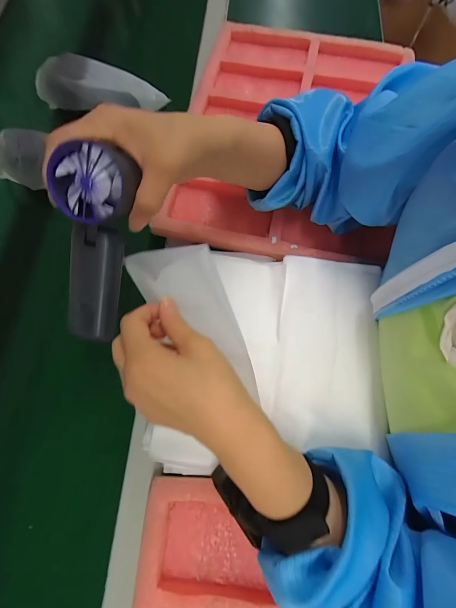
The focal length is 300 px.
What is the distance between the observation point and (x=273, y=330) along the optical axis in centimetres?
32.8

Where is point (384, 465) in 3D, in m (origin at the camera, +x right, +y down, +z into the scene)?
(0.135, 0.139, 0.257)

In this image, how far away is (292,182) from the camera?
331 millimetres

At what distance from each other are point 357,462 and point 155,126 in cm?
31.2

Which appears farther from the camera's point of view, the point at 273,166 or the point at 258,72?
the point at 258,72

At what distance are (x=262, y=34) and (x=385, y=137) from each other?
1.351 ft

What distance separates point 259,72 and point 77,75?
28.5cm

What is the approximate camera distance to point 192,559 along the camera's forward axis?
0.954ft

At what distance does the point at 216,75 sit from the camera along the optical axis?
50.6cm

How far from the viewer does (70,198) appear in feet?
0.682

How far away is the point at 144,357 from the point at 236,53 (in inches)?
21.95

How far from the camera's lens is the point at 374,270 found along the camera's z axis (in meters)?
0.355

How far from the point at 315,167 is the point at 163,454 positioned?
1.091 feet

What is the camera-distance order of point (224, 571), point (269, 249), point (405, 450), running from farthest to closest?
point (269, 249) → point (224, 571) → point (405, 450)

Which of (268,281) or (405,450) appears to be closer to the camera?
(405,450)

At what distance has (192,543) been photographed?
295 mm

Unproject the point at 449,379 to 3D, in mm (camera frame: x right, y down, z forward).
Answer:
(162, 55, 218)

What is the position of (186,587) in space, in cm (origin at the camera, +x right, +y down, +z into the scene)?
(-3.8, 26.0, 27.3)

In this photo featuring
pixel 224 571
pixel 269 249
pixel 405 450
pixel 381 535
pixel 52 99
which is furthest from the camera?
pixel 52 99

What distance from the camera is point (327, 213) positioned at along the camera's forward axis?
357mm

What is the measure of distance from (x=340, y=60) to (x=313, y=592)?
70.9 centimetres

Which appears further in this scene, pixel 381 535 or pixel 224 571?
pixel 224 571

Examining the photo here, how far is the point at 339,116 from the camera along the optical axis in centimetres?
32.5
